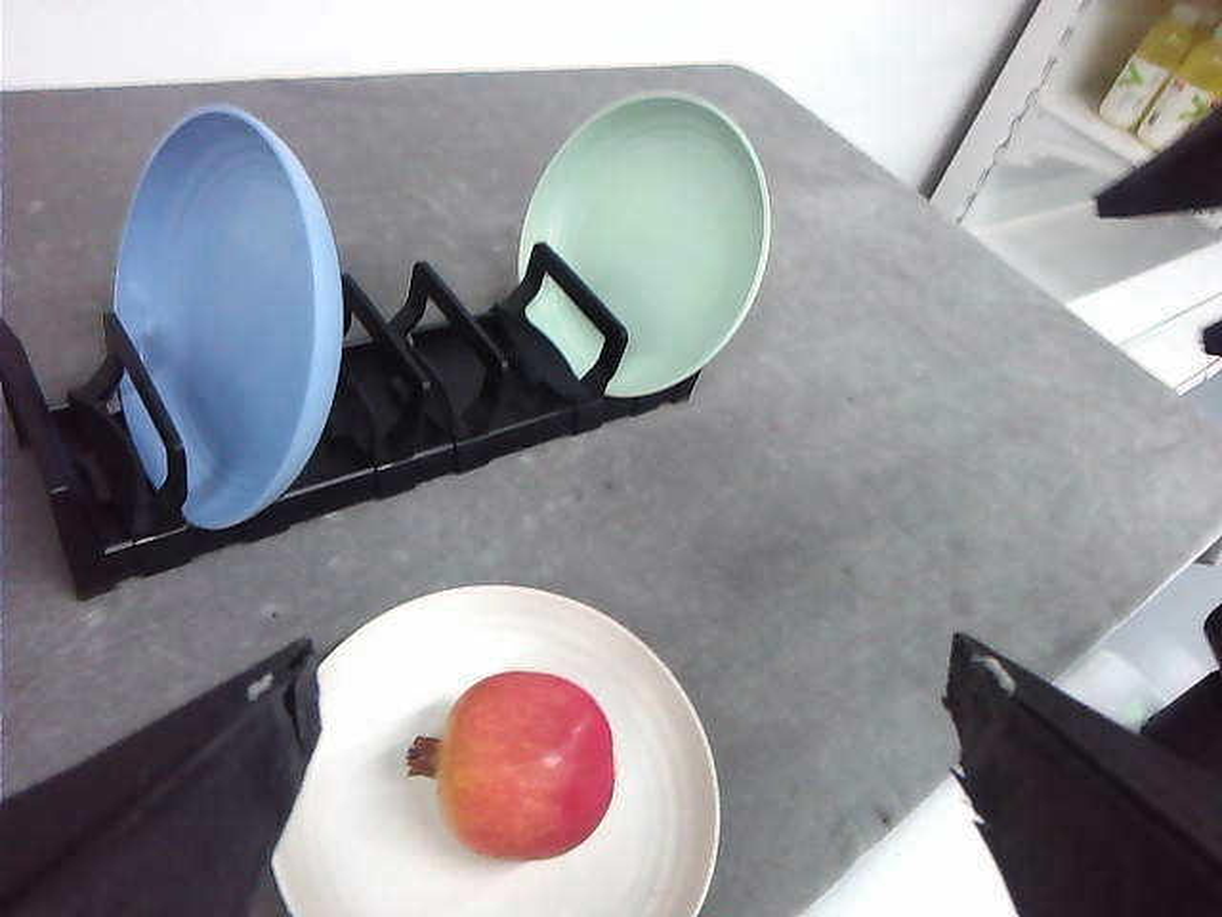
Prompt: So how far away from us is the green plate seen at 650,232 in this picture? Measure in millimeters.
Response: 608 mm

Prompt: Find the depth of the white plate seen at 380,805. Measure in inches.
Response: 15.4 in

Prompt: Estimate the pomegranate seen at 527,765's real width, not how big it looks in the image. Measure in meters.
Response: 0.080 m

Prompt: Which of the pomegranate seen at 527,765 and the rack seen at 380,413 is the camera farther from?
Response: the rack

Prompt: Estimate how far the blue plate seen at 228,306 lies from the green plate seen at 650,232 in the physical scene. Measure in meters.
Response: 0.280 m

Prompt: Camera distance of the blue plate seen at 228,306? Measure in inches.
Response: 18.2 in

